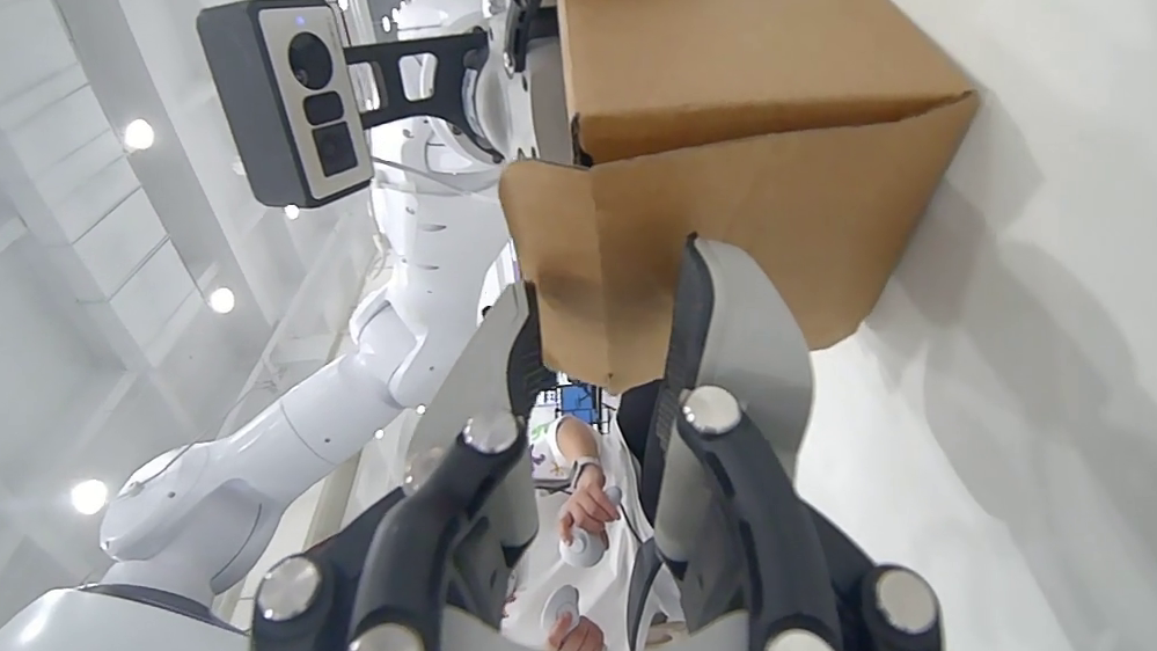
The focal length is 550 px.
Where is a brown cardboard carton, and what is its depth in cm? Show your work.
Pixel: (759, 100)
Edges: (502, 197), (975, 98)
Span in the image = √((975 - 502)² + (197 - 98)²) = 483 px
Real span ≈ 10.0 cm
Depth = focal length · real span / span in the image = 550 · 10.0 / 483 = 11.4 cm
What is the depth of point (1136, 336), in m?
0.081
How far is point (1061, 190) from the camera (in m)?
0.093
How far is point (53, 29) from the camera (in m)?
3.375
